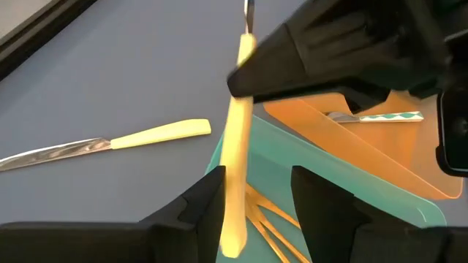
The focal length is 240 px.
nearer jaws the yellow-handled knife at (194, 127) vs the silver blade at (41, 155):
the yellow-handled knife
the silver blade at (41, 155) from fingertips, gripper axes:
left by 205 millimeters / down by 45 millimeters / forward by 114 millimeters
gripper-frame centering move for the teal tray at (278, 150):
right by 38 millimeters / down by 56 millimeters
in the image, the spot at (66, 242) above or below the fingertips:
below
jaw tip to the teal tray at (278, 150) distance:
167 millimeters
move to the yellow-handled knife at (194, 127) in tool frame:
left by 60 millimeters / down by 31 millimeters / forward by 164 millimeters
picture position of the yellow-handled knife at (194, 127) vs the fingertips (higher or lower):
higher
